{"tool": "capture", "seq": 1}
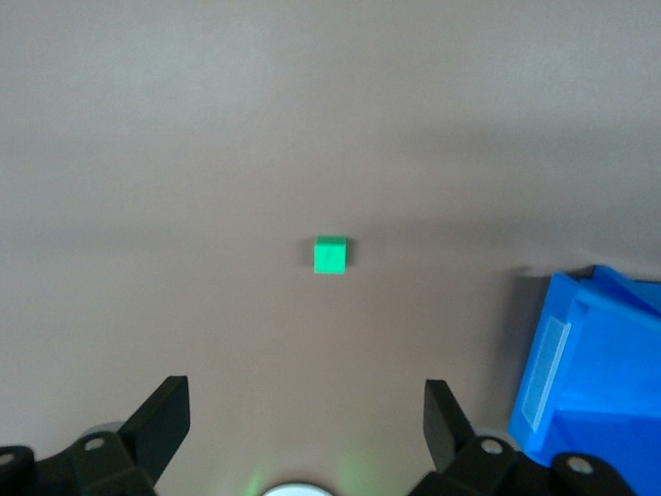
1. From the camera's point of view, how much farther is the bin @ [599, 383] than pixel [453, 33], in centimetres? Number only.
13.1
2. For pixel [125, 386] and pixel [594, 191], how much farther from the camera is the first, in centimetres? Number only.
11.8
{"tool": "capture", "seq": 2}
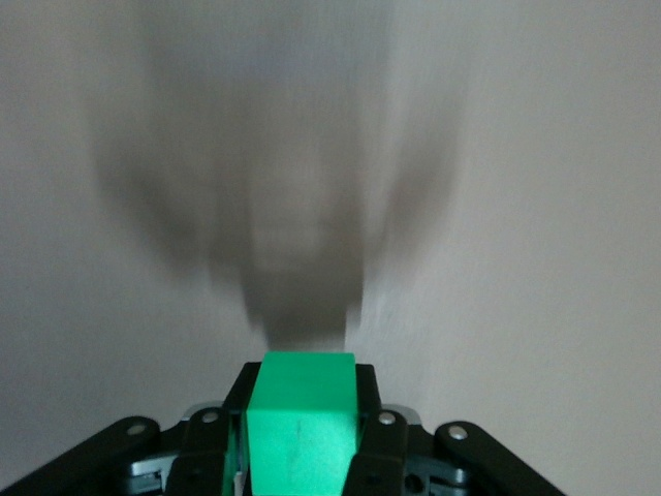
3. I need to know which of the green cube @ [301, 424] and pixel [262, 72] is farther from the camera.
pixel [262, 72]
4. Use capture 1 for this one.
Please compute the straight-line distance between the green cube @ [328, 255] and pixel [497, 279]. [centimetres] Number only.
20.6
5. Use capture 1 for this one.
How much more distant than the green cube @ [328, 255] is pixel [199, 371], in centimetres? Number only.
9.1
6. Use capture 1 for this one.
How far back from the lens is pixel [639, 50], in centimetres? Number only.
39.6
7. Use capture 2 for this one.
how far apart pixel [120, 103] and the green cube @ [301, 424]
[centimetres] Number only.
13.4
